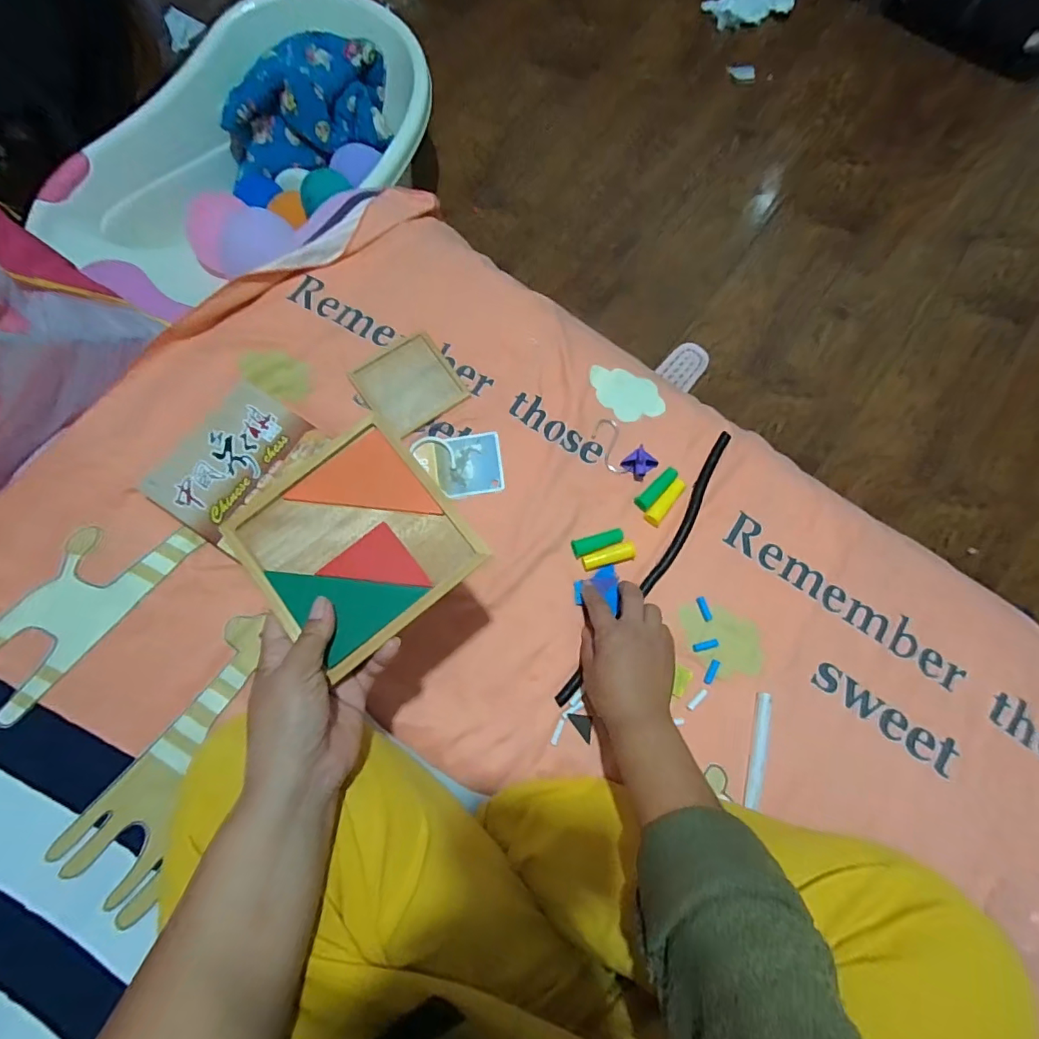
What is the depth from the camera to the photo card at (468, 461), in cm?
58.4
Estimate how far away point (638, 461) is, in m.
0.564
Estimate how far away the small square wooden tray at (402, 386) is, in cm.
60.2
